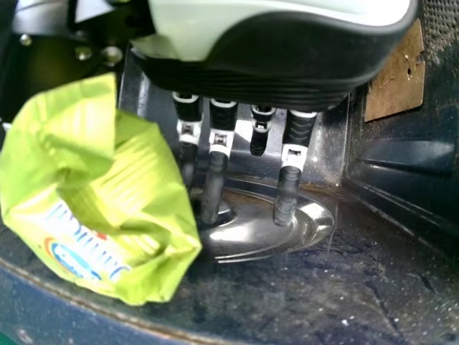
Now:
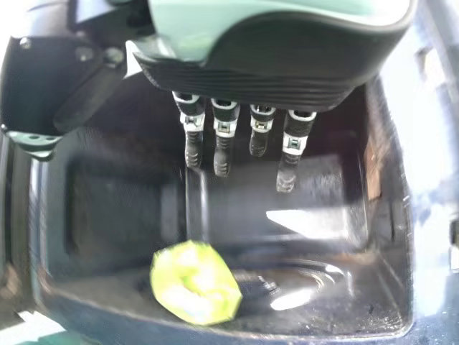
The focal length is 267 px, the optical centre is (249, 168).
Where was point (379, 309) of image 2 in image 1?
[443, 282]
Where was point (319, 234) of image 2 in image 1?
[281, 155]
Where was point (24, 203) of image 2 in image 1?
out of view
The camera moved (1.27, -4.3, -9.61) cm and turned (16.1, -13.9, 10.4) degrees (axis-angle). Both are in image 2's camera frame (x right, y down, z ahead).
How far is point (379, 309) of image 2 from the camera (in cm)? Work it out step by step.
Same point in image 1: (443, 282)
Lens distortion: too large to triangulate
Estimated depth ≈ 14.1 cm
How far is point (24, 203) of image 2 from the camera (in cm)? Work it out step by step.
Same point in image 1: out of view, so can't triangulate
Estimated depth ≈ 24.5 cm
